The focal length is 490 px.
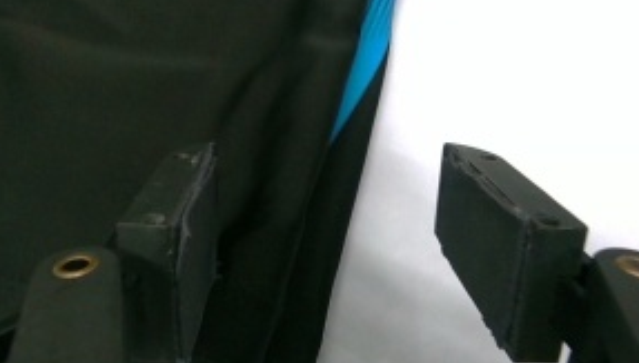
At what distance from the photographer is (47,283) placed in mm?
61

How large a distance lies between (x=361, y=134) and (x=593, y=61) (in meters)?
0.082

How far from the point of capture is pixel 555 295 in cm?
7.0

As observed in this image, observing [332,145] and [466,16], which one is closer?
[332,145]

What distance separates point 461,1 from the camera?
0.173 metres

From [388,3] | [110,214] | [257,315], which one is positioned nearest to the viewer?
[257,315]

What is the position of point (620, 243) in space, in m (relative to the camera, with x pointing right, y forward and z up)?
(0.077, 0.130, -0.016)

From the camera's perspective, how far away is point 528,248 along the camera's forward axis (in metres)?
0.069

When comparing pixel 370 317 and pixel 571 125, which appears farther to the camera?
pixel 571 125

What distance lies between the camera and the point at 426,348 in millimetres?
121

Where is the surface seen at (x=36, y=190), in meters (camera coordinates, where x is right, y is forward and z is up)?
(-0.083, 0.138, -0.003)

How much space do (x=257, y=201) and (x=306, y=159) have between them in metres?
0.017

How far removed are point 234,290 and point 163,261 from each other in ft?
0.155

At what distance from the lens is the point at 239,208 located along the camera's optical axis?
0.129 meters

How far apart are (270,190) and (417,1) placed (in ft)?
0.309

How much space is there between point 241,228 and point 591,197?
95 millimetres

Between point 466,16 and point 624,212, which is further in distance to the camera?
point 466,16

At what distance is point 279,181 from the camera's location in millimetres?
131

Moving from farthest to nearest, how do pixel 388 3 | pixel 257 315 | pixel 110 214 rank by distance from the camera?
pixel 388 3 → pixel 110 214 → pixel 257 315

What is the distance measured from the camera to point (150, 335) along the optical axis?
6.9cm

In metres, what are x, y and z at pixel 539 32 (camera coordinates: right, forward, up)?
(0.074, 0.164, 0.050)

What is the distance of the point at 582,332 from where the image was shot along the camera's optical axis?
66mm

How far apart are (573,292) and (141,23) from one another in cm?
15.6
